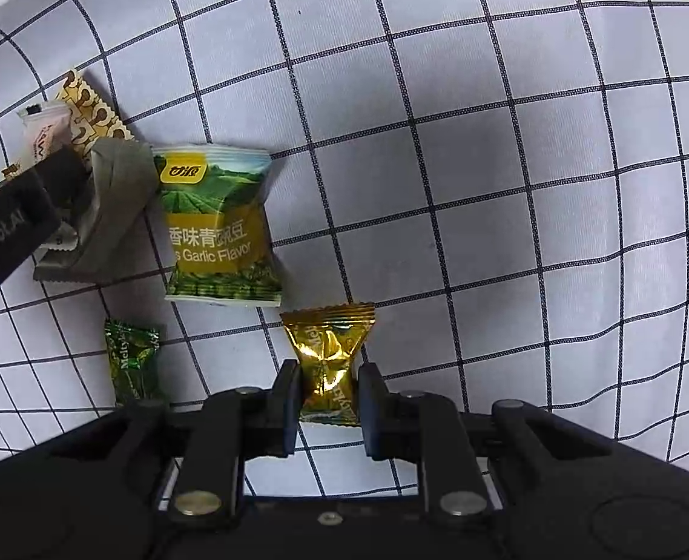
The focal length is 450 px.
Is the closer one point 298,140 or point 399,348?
point 298,140

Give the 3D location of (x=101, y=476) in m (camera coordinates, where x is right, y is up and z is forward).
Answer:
(-0.037, -0.031, 0.058)

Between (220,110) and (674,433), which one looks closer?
(220,110)

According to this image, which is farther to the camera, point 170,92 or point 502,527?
point 170,92

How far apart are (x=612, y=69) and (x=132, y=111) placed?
8.07 inches

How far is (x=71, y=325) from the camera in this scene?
8.32 inches

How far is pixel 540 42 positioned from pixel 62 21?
8.04 inches

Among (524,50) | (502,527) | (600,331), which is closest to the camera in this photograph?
(502,527)

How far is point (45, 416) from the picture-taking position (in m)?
0.237

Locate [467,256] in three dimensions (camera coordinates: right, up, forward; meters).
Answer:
(0.050, 0.009, 0.180)

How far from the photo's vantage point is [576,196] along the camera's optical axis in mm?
166

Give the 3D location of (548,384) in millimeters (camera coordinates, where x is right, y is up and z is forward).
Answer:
(96, -49, 194)

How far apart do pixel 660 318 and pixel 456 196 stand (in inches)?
4.70

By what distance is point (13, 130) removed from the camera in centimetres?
17.9

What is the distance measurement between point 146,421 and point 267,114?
130 millimetres

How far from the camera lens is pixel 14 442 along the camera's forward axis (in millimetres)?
252

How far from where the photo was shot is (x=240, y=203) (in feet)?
0.537

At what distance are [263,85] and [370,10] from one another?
0.171ft

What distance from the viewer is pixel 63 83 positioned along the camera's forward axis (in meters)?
0.170

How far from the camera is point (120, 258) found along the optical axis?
0.641 feet

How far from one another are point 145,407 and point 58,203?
0.333ft

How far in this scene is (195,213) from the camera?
0.522 feet

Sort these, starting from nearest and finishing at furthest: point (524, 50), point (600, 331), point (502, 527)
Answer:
1. point (502, 527)
2. point (524, 50)
3. point (600, 331)
